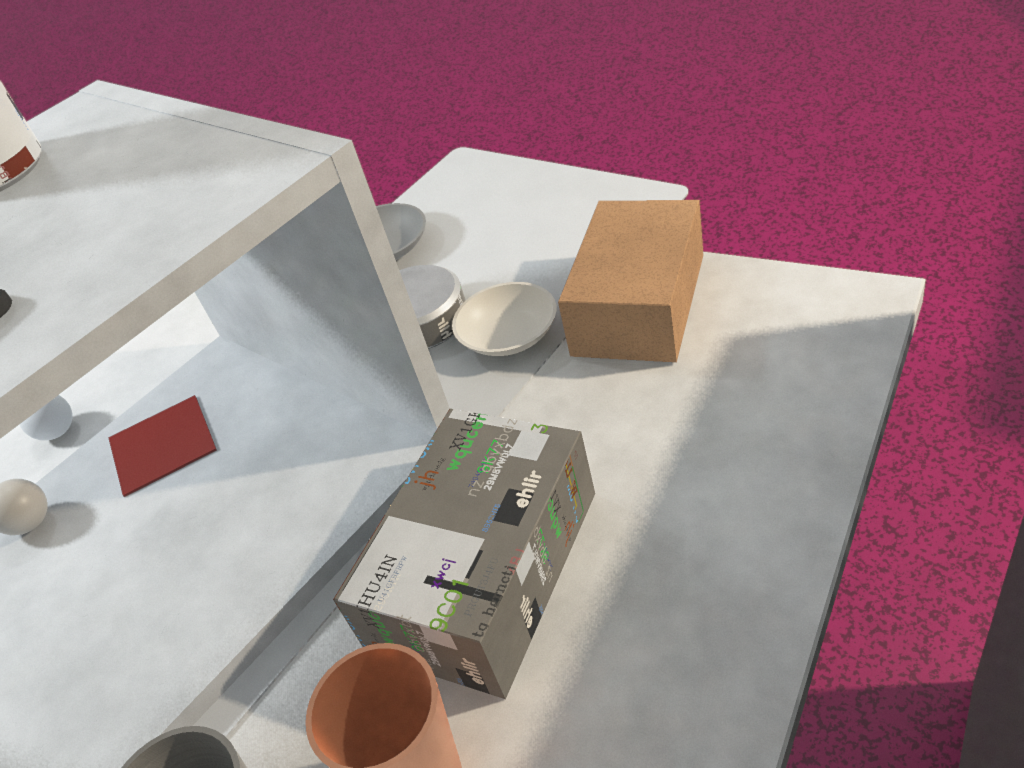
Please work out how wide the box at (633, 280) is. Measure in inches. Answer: 4.3 in
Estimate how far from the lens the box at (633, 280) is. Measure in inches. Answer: 27.1 in
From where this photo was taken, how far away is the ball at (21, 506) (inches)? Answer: 26.1 in
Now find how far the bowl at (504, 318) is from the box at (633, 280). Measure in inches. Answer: 5.3 in
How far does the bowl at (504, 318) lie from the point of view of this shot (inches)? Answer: 30.5 in
